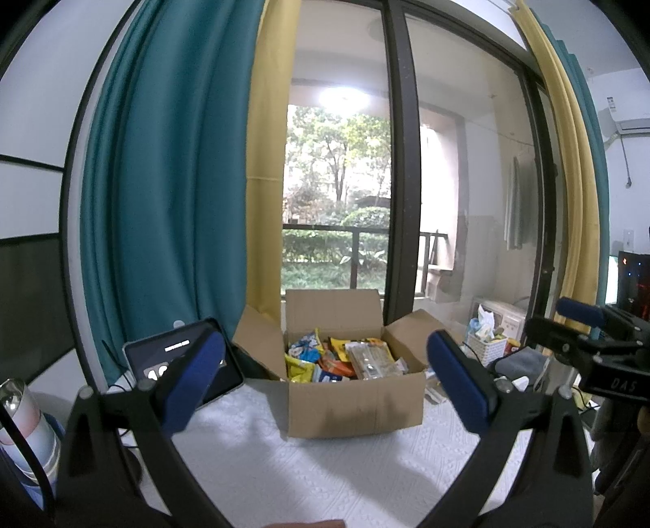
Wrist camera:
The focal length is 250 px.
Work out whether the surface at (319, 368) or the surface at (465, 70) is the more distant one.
surface at (465, 70)
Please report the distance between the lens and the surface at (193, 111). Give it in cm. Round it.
40
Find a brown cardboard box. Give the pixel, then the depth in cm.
(354, 402), 38cm
